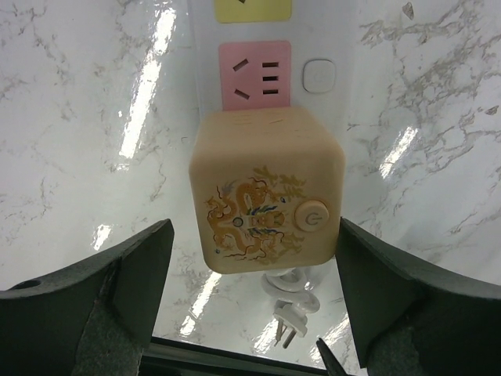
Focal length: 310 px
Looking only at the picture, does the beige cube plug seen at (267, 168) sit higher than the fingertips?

Yes.

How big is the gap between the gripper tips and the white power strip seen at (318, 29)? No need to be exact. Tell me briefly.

From the fingertips, the distance to the white power strip seen at (318, 29) comes to 0.11m.

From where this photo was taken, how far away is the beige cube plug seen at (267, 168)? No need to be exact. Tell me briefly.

The range from the camera to the beige cube plug seen at (267, 168) is 0.11m.

